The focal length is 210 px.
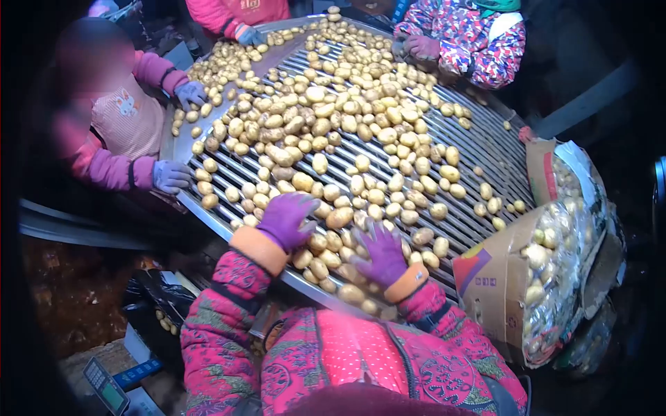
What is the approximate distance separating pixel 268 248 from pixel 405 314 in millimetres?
292

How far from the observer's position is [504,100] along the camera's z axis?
0.772 meters

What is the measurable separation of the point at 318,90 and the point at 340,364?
0.622 metres

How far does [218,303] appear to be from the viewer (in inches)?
10.43

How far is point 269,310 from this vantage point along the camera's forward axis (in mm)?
902

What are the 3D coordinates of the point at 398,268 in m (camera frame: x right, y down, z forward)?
(0.108, 0.113, 0.403)

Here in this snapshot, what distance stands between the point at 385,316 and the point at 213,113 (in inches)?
31.60

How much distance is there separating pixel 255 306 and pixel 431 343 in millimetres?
291

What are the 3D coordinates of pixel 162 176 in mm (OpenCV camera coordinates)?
(-490, -94, 417)

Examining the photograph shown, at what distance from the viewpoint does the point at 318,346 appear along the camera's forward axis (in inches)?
10.09

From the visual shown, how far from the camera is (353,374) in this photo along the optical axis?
18.2 cm

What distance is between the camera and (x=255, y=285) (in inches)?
12.16

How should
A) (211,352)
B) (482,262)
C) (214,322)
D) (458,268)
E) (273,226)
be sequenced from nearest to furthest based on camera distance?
1. (211,352)
2. (214,322)
3. (273,226)
4. (482,262)
5. (458,268)

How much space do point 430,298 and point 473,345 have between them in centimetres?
13.0

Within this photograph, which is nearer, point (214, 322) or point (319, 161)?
point (214, 322)

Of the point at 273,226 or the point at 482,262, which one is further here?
the point at 482,262

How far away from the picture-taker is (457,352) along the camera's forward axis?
0.641ft

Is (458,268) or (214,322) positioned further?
(458,268)

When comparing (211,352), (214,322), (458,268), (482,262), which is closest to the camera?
(211,352)

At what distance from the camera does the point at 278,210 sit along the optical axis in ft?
1.240

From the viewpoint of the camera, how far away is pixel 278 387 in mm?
164

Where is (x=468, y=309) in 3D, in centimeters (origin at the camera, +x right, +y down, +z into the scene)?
(32.2, 25.2, 43.8)

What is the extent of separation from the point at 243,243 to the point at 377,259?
0.252 meters
